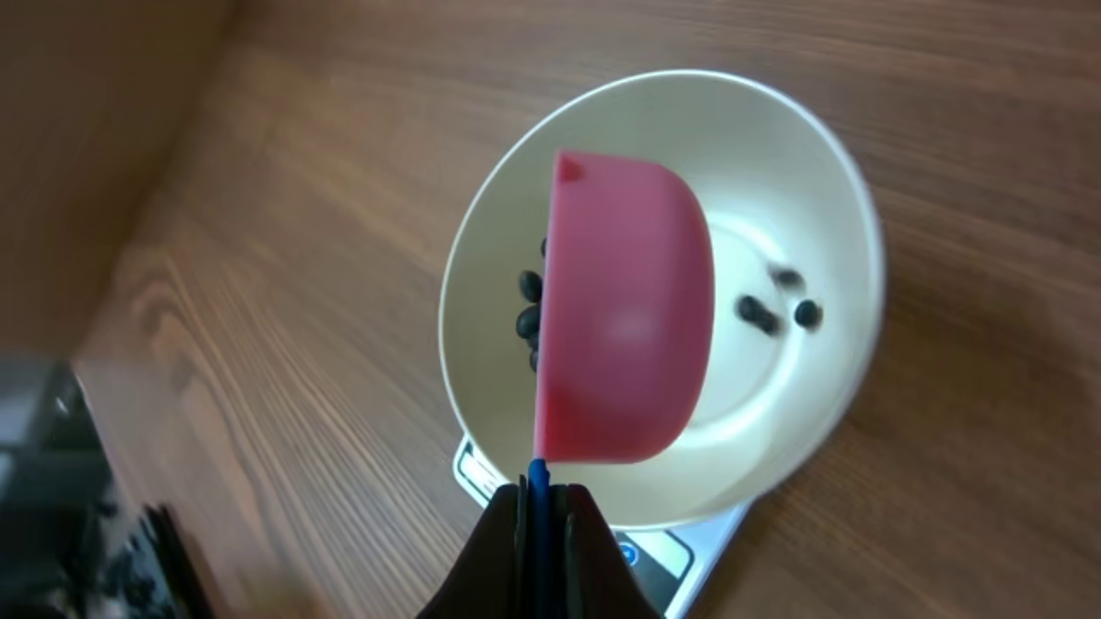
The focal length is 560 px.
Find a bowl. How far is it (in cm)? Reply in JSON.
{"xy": [701, 121], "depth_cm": 21.5}
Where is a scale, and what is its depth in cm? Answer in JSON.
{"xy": [671, 556], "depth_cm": 24.7}
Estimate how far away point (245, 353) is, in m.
0.526
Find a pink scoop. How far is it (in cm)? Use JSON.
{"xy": [628, 277], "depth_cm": 8.9}
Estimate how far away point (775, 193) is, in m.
0.218
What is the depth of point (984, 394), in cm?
21.6
